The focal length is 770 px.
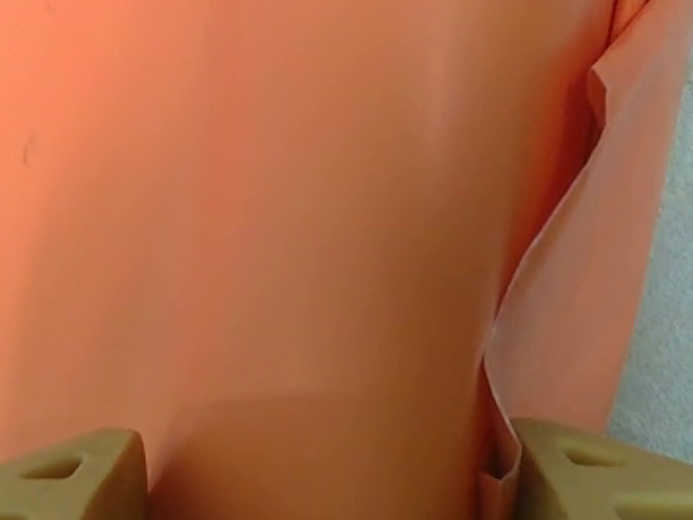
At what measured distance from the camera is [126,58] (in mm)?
100

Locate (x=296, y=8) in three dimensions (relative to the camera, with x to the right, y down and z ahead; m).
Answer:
(-0.005, -0.027, 0.080)

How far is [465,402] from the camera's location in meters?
0.079

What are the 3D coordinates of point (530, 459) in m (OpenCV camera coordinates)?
(0.019, 0.021, 0.084)

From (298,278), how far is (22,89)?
5.8cm

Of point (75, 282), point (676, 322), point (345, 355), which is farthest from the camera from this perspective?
point (676, 322)

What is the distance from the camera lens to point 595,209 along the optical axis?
0.094 metres

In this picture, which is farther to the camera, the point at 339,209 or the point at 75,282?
the point at 75,282

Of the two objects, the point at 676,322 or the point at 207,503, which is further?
the point at 676,322

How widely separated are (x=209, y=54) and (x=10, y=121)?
38 millimetres

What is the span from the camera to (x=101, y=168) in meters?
0.101

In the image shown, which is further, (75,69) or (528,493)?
(75,69)

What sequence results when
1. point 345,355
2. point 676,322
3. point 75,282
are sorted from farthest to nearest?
point 676,322 → point 75,282 → point 345,355

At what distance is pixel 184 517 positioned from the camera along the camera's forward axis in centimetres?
8.8

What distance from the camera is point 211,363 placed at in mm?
85

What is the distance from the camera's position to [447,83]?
76mm

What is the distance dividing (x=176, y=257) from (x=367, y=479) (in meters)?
0.035

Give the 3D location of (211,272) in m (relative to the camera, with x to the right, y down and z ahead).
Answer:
(-0.015, 0.001, 0.087)

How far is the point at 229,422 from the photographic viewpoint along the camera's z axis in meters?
0.084

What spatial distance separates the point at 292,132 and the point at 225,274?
17 mm

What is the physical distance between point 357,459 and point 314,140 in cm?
3.2

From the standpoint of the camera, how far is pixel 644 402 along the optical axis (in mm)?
135
